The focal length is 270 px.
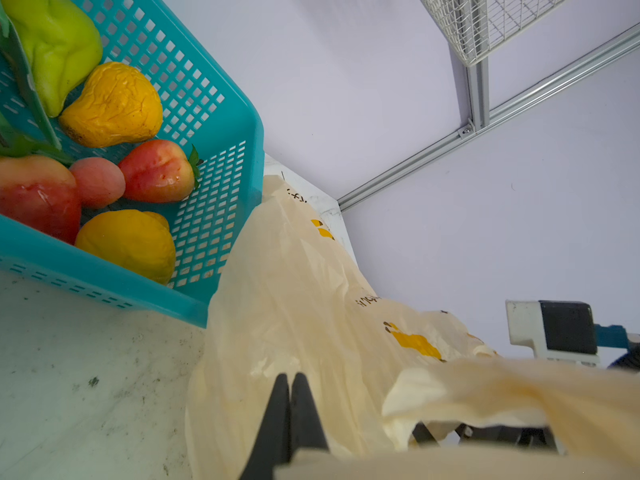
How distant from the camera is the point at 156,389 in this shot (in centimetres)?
21.0

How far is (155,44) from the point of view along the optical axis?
0.247m

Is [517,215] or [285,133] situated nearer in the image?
[285,133]

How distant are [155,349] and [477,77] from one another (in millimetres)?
646

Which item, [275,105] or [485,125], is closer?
[275,105]

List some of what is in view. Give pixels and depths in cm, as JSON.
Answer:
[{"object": "orange pear", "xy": [111, 104], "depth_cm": 21.7}]

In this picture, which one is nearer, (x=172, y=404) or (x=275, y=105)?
(x=172, y=404)

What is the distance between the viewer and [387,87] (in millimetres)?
519

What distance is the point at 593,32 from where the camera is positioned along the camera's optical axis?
0.564m

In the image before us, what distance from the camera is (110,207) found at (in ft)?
0.718

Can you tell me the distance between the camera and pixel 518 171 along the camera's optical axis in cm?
65.8

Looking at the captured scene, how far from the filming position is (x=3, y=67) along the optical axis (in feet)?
0.618

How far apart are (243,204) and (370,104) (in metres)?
0.411

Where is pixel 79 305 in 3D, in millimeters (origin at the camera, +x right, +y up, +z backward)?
(-181, -46, -185)

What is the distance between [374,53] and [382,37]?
0.98 inches

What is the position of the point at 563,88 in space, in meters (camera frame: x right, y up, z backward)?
(0.522, 0.307, -0.638)

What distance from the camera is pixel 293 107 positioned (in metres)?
0.484

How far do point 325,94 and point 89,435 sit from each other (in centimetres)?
51.3
